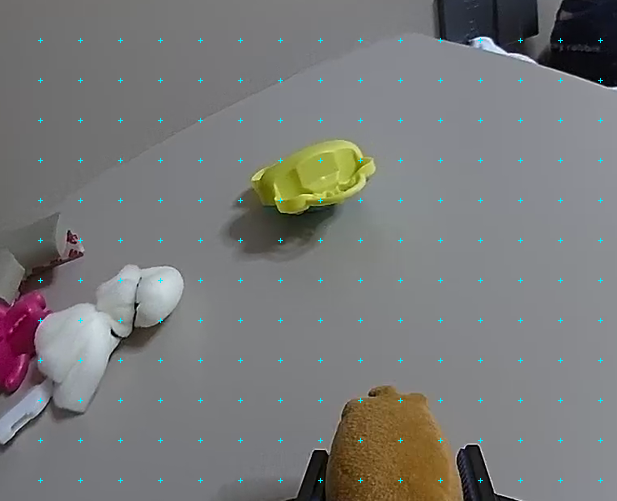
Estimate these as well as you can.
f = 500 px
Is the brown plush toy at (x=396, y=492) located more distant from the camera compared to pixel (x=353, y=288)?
nope

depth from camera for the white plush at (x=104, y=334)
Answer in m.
0.197 m

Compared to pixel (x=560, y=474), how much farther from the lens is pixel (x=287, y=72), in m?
0.296 m

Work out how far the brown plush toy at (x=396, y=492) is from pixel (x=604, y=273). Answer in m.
0.152 m

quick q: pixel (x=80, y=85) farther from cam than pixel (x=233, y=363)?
yep

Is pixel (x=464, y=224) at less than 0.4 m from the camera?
yep

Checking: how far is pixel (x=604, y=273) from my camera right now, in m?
0.183 m

